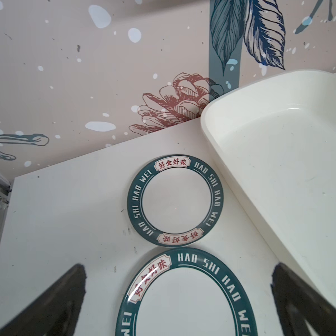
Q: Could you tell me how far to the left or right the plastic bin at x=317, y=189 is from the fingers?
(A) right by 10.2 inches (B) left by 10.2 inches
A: (A) right by 10.2 inches
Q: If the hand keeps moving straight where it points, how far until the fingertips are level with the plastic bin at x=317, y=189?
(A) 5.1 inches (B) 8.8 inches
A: (B) 8.8 inches
